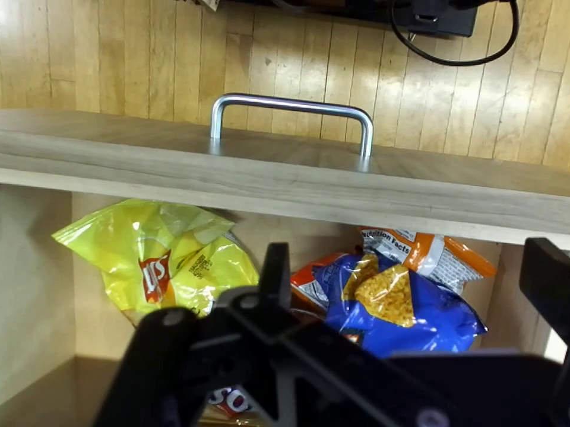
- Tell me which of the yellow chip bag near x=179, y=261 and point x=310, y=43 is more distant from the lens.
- point x=310, y=43
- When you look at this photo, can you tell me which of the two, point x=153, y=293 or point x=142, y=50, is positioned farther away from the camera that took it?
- point x=142, y=50
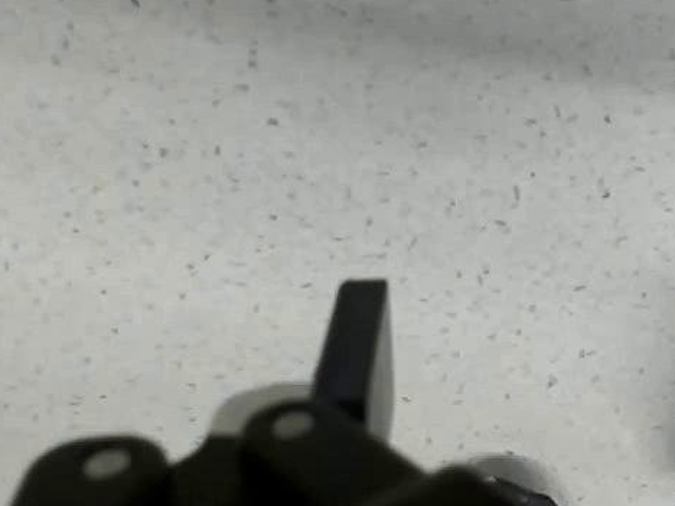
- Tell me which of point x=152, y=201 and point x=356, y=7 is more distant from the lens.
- point x=152, y=201
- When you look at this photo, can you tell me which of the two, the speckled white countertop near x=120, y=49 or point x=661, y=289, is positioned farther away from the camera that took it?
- point x=661, y=289
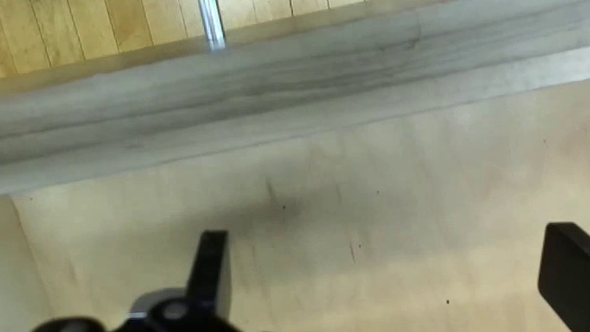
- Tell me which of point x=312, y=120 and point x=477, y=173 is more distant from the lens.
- point x=477, y=173
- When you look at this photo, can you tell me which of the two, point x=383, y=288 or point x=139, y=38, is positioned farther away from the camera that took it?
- point x=139, y=38
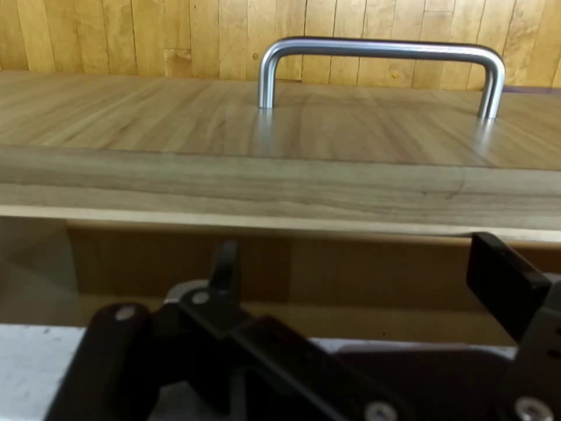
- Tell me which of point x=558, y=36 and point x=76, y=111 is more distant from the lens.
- point x=558, y=36
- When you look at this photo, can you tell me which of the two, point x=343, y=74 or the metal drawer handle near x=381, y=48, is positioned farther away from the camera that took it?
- point x=343, y=74
